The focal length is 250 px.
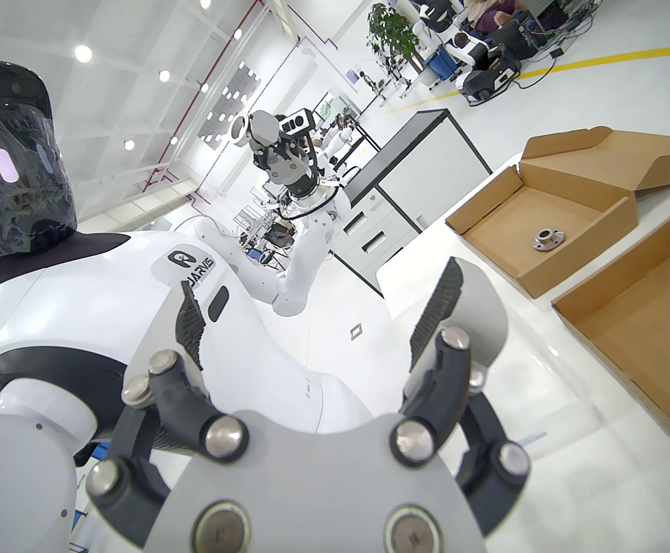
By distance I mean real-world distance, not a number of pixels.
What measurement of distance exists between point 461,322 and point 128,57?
526.8 cm

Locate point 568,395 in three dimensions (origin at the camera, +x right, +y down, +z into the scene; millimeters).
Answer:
(350, 175, 321)

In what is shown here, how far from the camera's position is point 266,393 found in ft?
1.213

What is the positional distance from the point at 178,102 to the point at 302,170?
19.219ft

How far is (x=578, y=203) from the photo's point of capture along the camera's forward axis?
476 mm

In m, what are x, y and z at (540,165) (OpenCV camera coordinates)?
(0.514, -0.244, 0.542)

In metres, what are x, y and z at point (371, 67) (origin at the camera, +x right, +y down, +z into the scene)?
(0.909, -3.597, 4.270)

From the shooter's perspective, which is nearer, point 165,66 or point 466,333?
point 466,333

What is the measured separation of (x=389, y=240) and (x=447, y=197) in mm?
316

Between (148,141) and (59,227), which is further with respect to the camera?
(148,141)

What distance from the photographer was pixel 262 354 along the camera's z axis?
39.9 centimetres

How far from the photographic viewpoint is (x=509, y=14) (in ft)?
8.265

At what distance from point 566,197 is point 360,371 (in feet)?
5.011

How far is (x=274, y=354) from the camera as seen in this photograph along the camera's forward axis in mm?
427

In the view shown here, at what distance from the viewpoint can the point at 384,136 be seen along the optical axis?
3.916 meters

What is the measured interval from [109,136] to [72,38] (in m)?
1.531

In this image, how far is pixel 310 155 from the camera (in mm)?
487

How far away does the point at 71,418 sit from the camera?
0.235 meters

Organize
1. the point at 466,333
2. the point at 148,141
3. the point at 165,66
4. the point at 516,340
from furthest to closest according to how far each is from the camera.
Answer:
the point at 148,141
the point at 165,66
the point at 516,340
the point at 466,333

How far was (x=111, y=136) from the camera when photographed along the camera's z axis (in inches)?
156.28

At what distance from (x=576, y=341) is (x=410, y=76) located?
5101 mm

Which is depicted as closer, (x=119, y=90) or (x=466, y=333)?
(x=466, y=333)

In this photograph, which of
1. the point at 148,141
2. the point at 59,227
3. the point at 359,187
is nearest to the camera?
the point at 59,227
